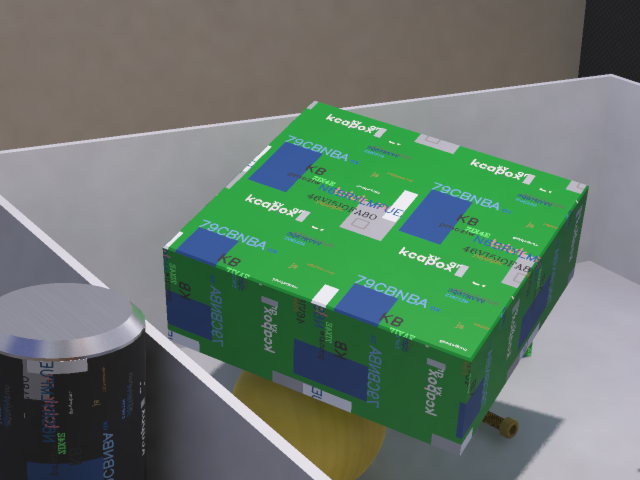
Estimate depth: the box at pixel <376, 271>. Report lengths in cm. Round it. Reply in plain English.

Its depth is about 53 centimeters.

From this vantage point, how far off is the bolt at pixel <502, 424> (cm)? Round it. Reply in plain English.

Looks like 64 centimeters.

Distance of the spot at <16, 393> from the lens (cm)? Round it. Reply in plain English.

About 42 centimeters.

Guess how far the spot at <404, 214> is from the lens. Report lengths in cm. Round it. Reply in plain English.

Roughly 56 centimeters.

